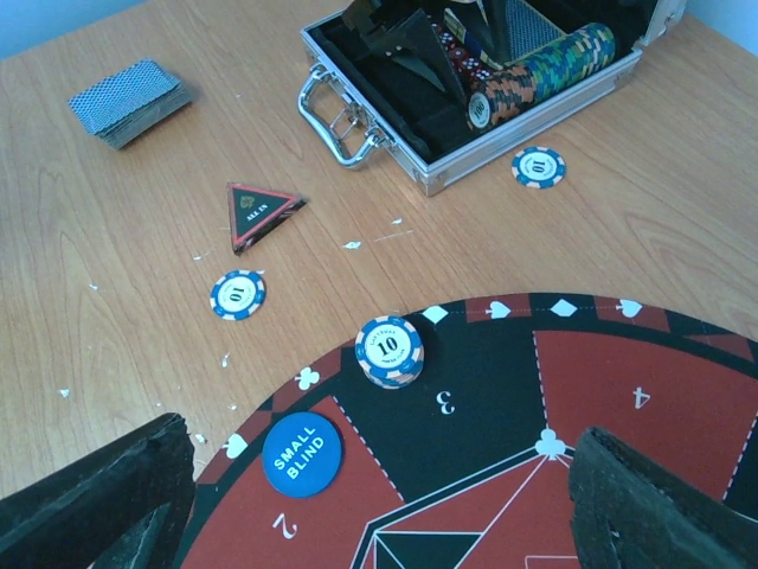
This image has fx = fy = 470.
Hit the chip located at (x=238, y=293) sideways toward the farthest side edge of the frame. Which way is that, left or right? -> Right.
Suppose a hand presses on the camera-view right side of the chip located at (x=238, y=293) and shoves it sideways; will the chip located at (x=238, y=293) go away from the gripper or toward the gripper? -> Away from the gripper.
